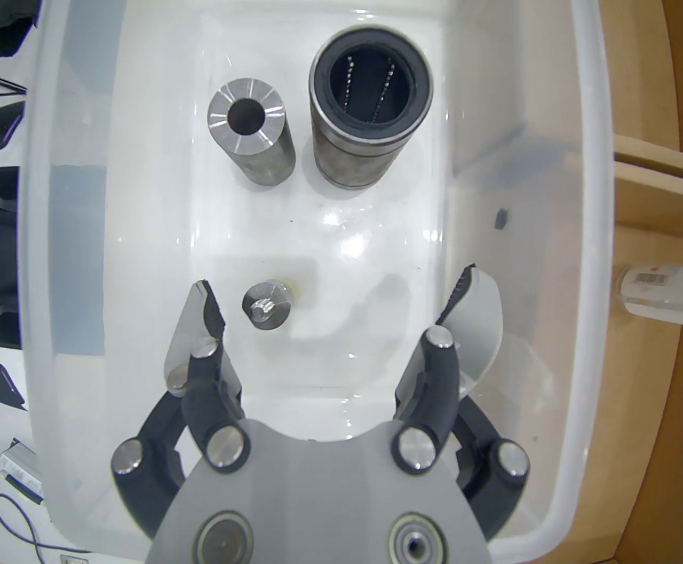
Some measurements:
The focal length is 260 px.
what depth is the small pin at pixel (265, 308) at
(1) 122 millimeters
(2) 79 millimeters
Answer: 1
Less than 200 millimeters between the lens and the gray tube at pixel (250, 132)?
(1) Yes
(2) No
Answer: 1
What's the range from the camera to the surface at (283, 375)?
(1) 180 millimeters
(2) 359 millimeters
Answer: 1
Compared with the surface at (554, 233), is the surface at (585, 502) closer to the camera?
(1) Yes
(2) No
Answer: 2
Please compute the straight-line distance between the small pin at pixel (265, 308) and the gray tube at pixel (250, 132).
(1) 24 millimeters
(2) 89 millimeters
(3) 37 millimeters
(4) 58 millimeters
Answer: 2
